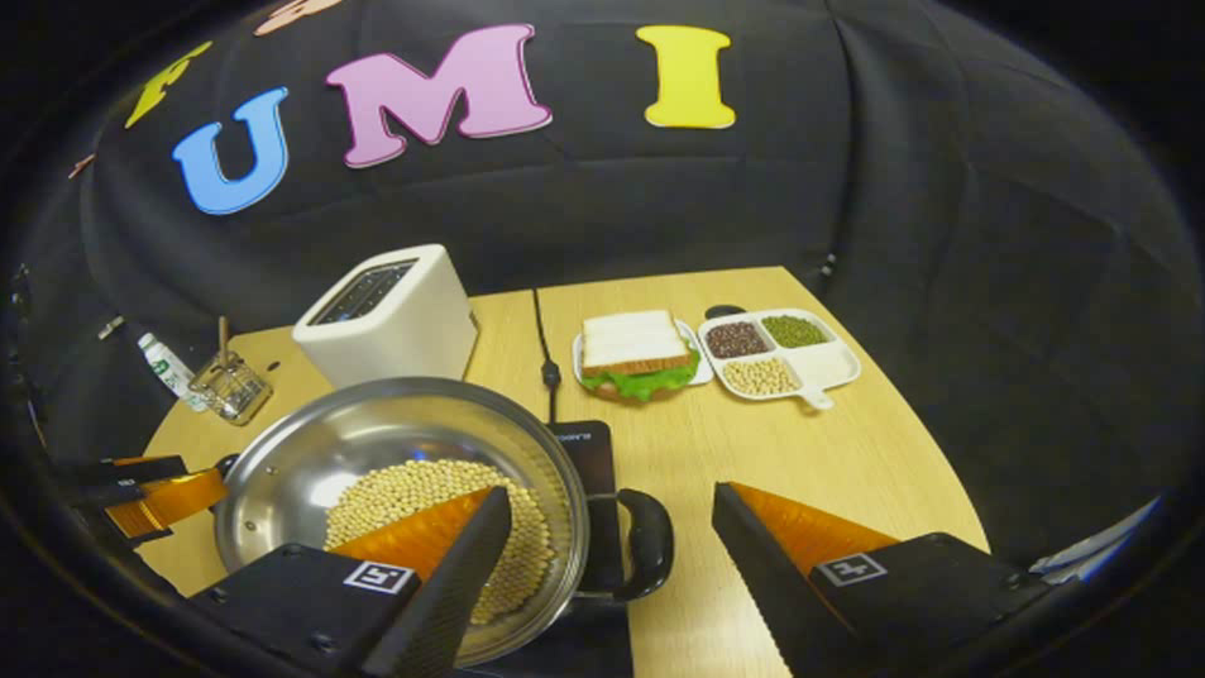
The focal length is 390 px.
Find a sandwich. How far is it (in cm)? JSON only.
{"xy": [640, 361], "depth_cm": 35.6}
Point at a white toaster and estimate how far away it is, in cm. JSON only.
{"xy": [387, 329], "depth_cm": 29.3}
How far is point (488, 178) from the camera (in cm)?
53.5
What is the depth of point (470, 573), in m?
0.093
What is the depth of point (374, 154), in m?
0.449
